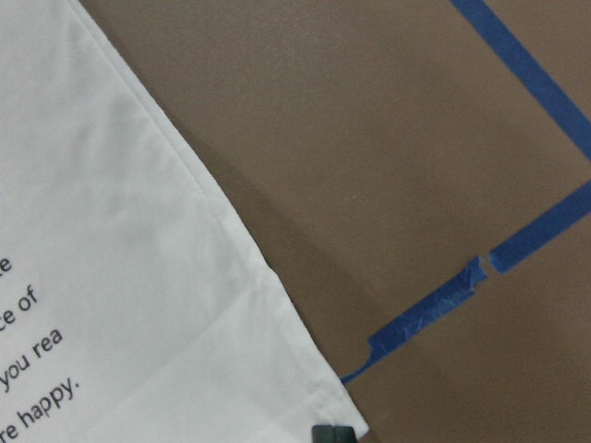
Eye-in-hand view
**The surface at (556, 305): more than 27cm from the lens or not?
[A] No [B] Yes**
[A] No

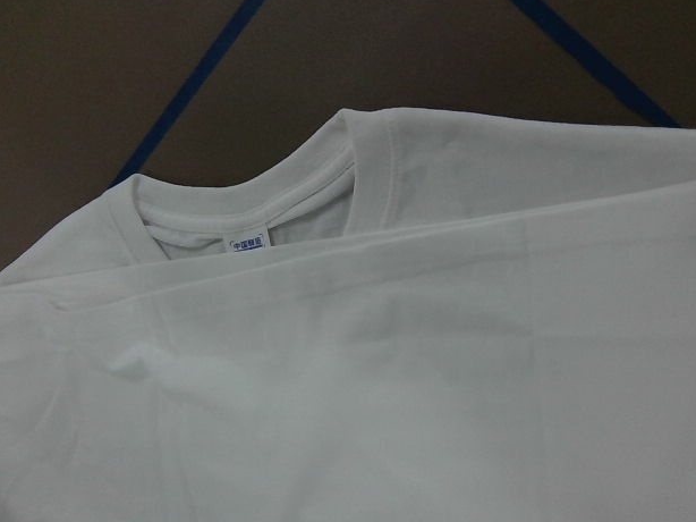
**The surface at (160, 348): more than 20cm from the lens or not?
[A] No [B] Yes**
[B] Yes

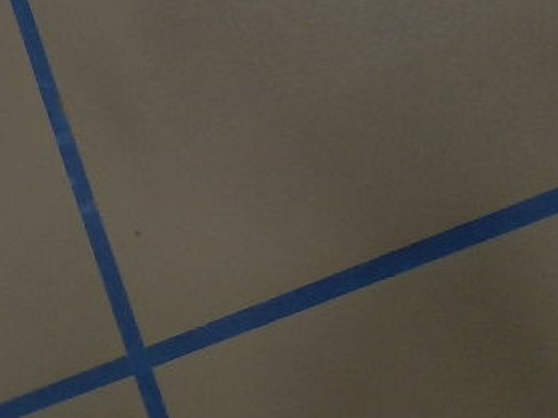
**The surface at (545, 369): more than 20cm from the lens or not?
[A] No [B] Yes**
[B] Yes

